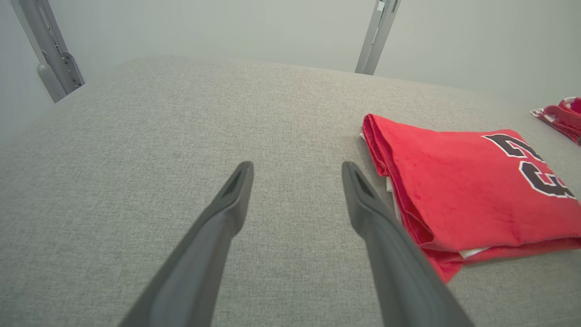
please estimate depth for point (278, 278) -> 16.1 cm
The garment located at (454, 181) and point (93, 316): which one is nearer to the camera? -> Point (93, 316)
is the camera less than 50 cm away from point (273, 152)
Write 1 for yes and 0 for no. -> 1
Check whether the distance from the camera to point (451, 234) is below 24 cm. Write 1 for yes and 0 for no. -> 1
I'm trying to figure out if point (273, 72) or point (50, 204) is closer to the camera. Which? -> Point (50, 204)
Camera distance of point (152, 107)? -> 27.4 cm
How far apart, point to point, are point (451, 234) and the garment located at (454, 181)? -> 5.9 cm
